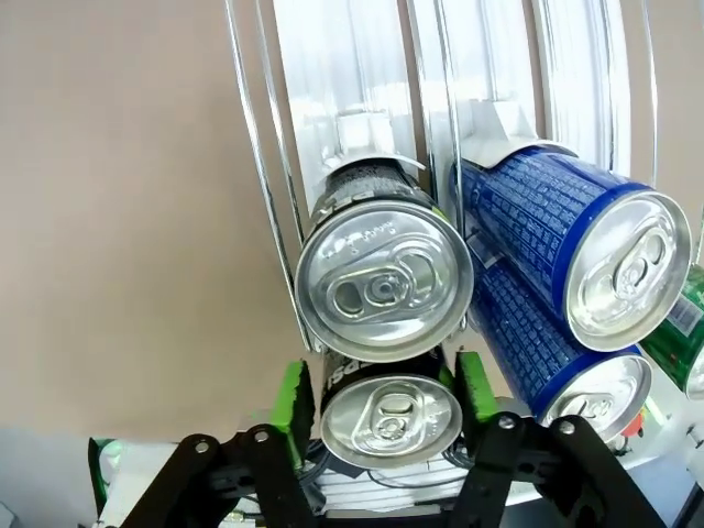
Find which of pixel (322, 325) and pixel (56, 482) lies farther from the camera.
A. pixel (56, 482) B. pixel (322, 325)
A.
Is pixel (256, 248) less than 20 cm out from the lens?
A. Yes B. No
B.
How far is pixel (570, 118) from where the picture was taken?
A. 20 cm B. 31 cm
A.
